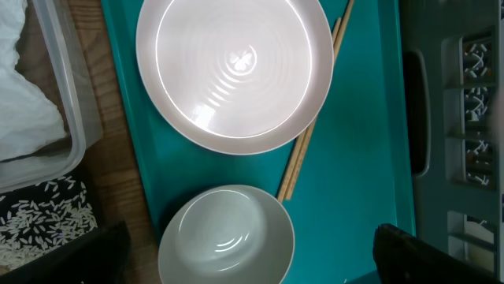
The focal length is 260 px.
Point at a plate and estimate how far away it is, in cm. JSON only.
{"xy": [235, 55], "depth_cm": 25.2}
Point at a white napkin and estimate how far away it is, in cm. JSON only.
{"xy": [30, 117], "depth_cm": 20.1}
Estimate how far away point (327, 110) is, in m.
0.294
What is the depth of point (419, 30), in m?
0.289
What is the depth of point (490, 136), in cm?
24.8
